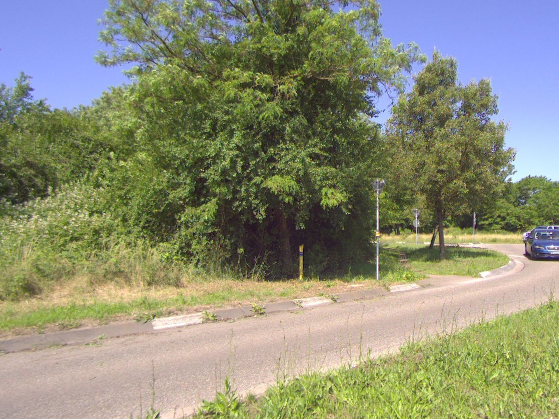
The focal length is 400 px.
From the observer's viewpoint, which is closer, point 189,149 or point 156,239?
point 189,149

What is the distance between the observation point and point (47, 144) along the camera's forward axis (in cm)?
1606

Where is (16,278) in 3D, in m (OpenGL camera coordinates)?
(-5.18, -1.33, -8.36)

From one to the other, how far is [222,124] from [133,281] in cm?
432

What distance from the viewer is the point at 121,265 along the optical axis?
391 inches

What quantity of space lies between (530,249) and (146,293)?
18177mm

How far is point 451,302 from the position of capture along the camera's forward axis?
7779mm

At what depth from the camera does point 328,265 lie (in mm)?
15340

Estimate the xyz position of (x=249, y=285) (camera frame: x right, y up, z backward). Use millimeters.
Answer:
(-689, -1725, -9506)

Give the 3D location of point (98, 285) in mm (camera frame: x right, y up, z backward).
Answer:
(-4006, -1632, -9276)

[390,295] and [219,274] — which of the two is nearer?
[390,295]

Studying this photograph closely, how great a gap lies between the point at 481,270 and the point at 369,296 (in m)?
6.70

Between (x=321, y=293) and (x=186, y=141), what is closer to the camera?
(x=321, y=293)

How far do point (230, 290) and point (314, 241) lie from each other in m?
6.34

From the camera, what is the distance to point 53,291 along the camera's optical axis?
8.55m

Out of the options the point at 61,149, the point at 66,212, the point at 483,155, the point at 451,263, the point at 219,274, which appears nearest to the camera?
the point at 219,274

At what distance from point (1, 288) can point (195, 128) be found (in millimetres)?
5449

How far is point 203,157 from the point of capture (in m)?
11.1

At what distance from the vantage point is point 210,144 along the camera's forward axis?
9971 mm

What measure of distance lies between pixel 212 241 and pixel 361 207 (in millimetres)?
5190

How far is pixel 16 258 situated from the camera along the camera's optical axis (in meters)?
9.82

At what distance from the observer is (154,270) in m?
9.79

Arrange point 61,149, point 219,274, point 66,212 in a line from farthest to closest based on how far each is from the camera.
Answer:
1. point 61,149
2. point 66,212
3. point 219,274
